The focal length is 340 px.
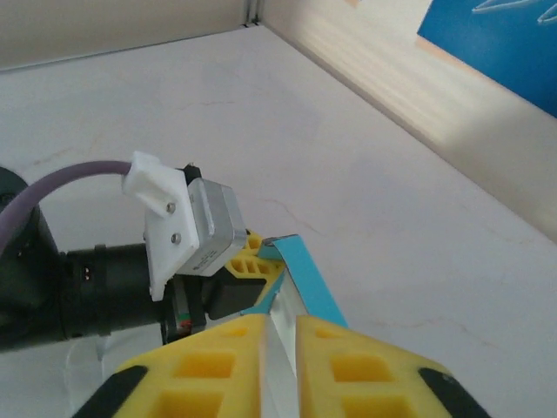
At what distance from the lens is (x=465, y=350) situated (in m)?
0.357

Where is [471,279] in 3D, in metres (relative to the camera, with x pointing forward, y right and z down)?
(0.415, 0.238, 0.087)

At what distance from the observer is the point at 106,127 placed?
0.471 m

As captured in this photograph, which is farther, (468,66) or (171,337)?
(468,66)

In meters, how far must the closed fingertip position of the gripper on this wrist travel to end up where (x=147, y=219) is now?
0.138

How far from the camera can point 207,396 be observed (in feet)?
0.192

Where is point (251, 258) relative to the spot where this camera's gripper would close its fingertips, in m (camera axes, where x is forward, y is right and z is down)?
(0.159, -0.020, 0.003)

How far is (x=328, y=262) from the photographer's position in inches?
15.56

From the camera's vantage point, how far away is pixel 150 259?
0.660ft

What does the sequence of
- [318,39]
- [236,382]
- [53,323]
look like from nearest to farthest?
[236,382] < [53,323] < [318,39]

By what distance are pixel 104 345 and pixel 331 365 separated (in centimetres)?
29.9

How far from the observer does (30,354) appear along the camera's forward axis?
28.7 centimetres

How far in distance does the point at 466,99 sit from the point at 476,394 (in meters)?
0.403

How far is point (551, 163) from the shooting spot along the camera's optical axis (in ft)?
1.515

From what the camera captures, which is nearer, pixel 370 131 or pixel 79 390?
pixel 79 390

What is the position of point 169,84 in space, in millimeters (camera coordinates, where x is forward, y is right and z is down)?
(556, -176, -204)

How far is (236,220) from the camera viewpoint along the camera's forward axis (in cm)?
18.5

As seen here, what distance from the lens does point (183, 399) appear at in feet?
0.194

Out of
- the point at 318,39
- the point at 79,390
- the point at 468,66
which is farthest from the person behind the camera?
the point at 318,39

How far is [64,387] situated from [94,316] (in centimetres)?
12.8

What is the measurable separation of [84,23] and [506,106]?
0.702m

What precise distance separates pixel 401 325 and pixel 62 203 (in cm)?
39.8

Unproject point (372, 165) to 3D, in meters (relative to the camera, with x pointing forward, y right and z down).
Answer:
(0.515, 0.143, -0.065)

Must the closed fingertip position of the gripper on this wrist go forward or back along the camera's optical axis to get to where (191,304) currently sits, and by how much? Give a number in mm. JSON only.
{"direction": "forward", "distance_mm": 114}

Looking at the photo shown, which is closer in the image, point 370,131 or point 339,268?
point 339,268

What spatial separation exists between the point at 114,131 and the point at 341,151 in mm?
328

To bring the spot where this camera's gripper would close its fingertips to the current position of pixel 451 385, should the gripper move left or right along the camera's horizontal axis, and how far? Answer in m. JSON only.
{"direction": "right", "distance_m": 0.029}
